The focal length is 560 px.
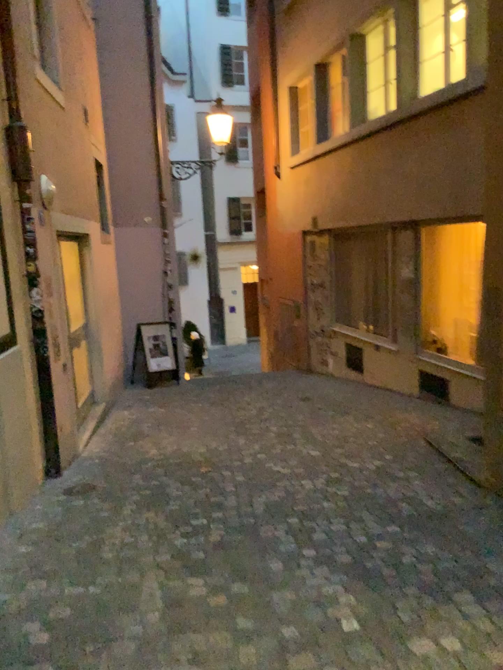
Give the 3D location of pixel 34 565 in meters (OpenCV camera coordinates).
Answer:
(-1.12, 1.23, 2.90)

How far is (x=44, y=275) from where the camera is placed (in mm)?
4664

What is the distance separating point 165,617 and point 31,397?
233 cm

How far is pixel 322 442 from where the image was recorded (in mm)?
4902

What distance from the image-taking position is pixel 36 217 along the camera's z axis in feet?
14.6

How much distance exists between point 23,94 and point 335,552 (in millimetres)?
4028

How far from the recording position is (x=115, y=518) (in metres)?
3.56

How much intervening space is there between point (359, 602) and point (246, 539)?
84cm

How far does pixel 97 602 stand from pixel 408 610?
1.37m

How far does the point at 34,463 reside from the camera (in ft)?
13.4

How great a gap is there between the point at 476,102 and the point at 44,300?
11.8 feet

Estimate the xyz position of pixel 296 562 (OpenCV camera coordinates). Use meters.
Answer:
(0.23, 1.21, 2.87)

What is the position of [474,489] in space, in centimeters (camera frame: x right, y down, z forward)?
(151, 109, 376)

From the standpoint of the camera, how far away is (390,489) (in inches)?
150

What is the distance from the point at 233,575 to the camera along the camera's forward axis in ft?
8.96

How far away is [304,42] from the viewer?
326 cm

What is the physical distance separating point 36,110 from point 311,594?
4.39m

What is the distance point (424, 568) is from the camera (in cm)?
281
